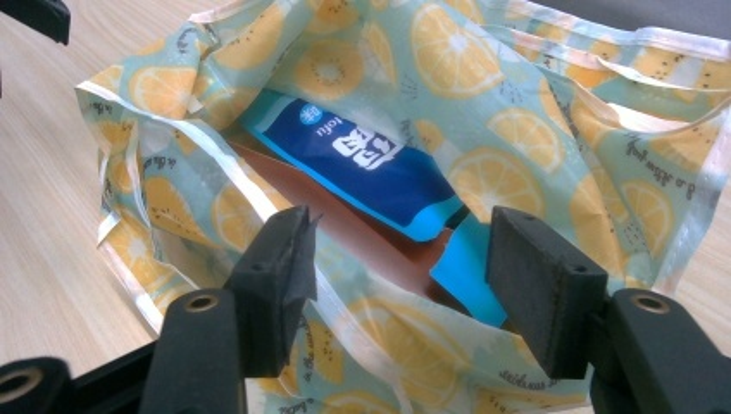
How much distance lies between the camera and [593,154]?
0.175m

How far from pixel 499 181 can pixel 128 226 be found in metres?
0.200

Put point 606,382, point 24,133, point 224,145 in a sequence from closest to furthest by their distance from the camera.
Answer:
point 606,382, point 224,145, point 24,133

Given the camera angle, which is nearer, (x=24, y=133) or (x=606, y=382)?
(x=606, y=382)

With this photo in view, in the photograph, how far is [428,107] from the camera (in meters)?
0.190

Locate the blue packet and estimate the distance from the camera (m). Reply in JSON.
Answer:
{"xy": [362, 163], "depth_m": 0.229}

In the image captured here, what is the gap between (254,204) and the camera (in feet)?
0.432

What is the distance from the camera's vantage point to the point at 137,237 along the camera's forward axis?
0.211 metres

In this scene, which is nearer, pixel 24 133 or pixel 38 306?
pixel 38 306

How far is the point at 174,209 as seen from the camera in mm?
164

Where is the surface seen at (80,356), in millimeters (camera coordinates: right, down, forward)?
(-160, 84, 209)

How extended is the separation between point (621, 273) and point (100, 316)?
0.887ft

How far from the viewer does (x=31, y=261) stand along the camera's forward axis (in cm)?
24.2

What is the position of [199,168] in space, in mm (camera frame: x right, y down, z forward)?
(-68, -16, 154)

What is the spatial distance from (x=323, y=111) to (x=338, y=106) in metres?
0.011

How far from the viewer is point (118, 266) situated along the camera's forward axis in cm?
20.2

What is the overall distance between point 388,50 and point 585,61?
106 mm

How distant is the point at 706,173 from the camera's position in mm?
132
